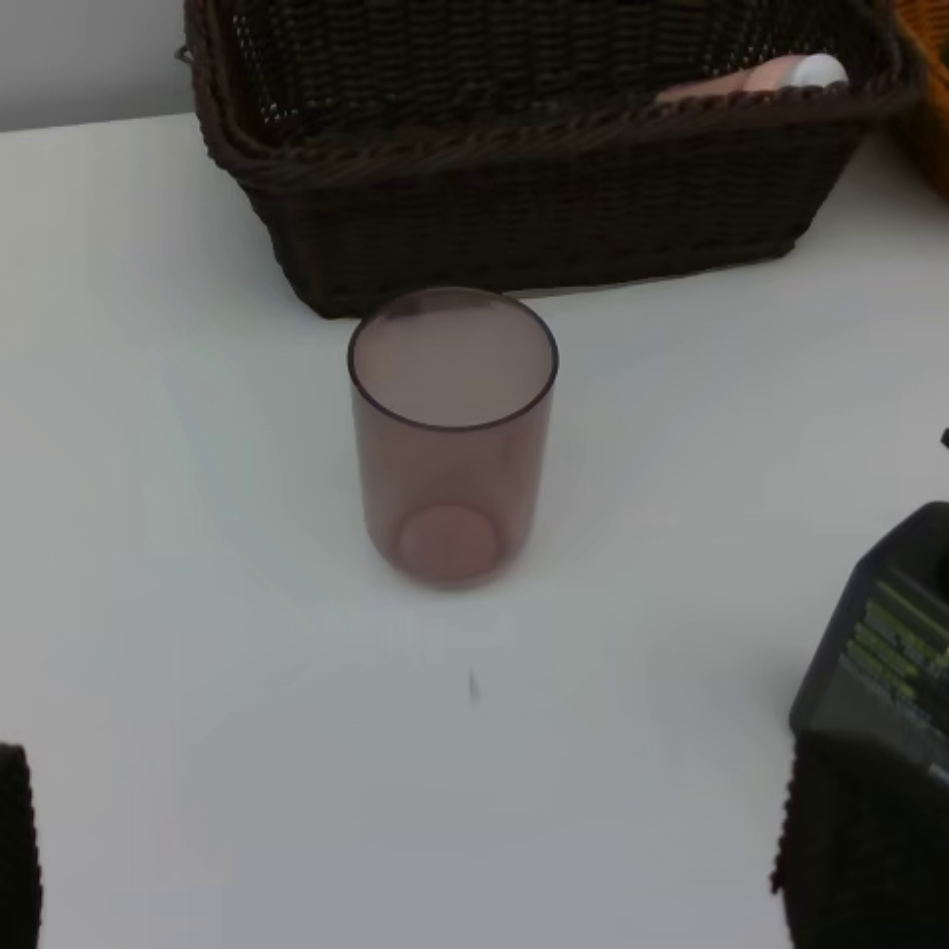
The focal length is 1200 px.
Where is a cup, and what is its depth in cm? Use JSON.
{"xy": [453, 366], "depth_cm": 43.0}
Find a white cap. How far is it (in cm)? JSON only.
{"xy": [819, 70], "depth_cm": 51.4}
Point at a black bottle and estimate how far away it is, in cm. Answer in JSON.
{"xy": [902, 673], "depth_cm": 34.8}
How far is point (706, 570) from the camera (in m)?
0.46
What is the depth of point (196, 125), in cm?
66.2
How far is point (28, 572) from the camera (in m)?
0.47
